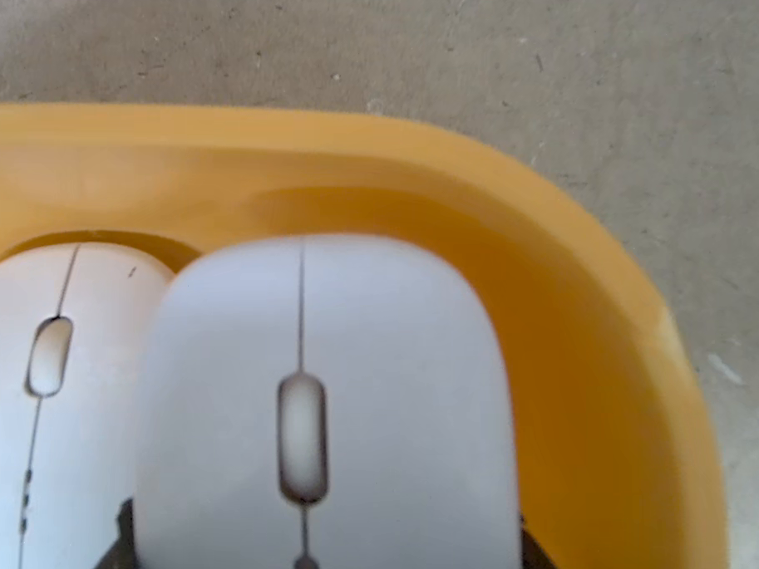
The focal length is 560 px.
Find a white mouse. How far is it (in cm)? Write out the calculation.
Pixel: (328, 501)
Endpoints: (137, 490), (517, 490)
Size in pixels = 517 - 137 = 380 px
True size: about 5.1 cm
Distance from the camera = focal length * true size / size in pixels = 560 * 5.1 / 380 = 7.5 cm
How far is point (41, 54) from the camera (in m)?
0.153
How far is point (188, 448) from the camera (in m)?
0.076
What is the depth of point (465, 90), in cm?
14.4
